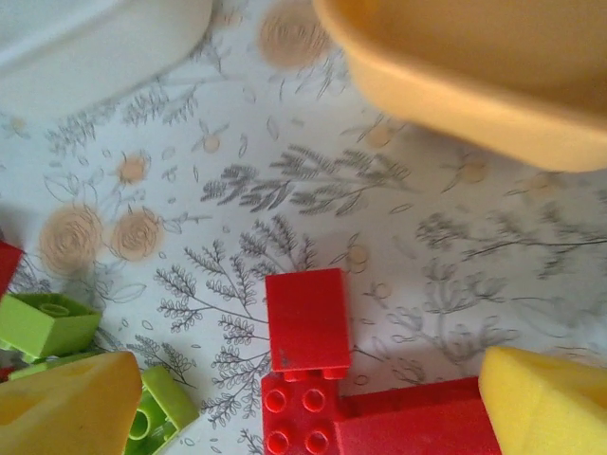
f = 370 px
[request] how far away is the surface at column 284, row 125 from the smooth-sided red brick at pixel column 305, row 321
[reply] 0.104m.
[request] Let me know the depth of the surface at column 284, row 125.
[reply] 0.196m.
[request] For my depth test, please say which of the surface at column 119, row 281 and the studded red brick at pixel column 299, row 417 is the farther object.
[reply] The surface at column 119, row 281.
[request] Give me the depth of the smooth-sided red brick at pixel column 305, row 321.
[reply] 0.148m.
[request] Assess if the surface at column 106, row 224 is at a larger distance from the camera than the surface at column 358, row 347.
[reply] Yep.
[request] More than 0.4m between the camera and the surface at column 206, row 97?
[reply] Nope.
[request] 0.087m: is the surface at column 176, row 84 farther than that from the camera?
[reply] Yep.
